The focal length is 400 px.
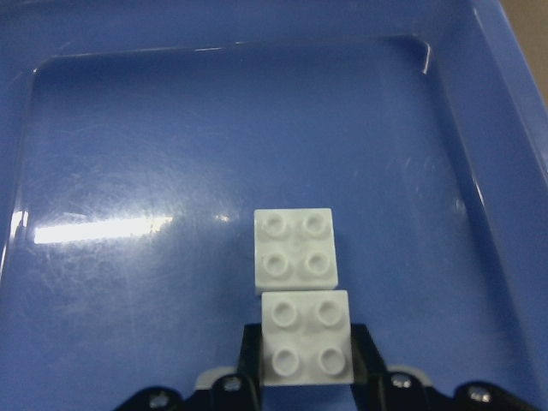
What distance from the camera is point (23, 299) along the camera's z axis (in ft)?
0.55

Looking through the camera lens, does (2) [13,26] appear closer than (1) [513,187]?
No

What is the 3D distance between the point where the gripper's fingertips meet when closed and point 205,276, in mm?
51

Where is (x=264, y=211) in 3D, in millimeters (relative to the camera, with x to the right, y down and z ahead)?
(-5, 3, 163)

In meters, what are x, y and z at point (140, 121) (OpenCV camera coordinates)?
(-0.069, -0.043, 0.203)

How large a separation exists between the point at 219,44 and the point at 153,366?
166mm

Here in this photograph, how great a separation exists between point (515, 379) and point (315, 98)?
0.16 m

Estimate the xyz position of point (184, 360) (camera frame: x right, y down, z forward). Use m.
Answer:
(-0.037, 0.062, 0.160)

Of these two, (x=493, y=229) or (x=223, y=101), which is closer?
(x=493, y=229)

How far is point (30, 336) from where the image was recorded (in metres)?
0.16

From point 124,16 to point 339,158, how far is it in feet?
0.43

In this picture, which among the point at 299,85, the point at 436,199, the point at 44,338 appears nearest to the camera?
the point at 44,338

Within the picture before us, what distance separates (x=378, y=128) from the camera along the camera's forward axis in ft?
0.67

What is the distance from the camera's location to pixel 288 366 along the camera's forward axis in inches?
5.51

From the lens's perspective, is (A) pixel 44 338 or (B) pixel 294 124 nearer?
(A) pixel 44 338

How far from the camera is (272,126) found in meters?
0.20

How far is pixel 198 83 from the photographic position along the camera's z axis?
212mm

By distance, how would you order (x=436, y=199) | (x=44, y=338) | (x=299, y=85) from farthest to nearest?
1. (x=299, y=85)
2. (x=436, y=199)
3. (x=44, y=338)

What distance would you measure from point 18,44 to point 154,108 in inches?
3.00

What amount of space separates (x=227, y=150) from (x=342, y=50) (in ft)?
0.29

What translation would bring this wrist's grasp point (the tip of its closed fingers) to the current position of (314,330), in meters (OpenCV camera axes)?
(0.002, -0.012, -0.015)

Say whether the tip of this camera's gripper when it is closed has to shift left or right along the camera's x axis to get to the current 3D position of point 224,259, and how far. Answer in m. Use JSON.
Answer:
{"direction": "left", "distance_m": 0.034}

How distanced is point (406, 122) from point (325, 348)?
12.4cm

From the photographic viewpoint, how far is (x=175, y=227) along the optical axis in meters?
0.18

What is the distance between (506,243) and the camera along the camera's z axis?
175 millimetres

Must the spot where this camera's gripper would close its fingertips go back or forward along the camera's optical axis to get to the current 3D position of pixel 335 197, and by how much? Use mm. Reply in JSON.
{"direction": "forward", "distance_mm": 28}

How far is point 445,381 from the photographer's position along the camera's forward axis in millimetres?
159
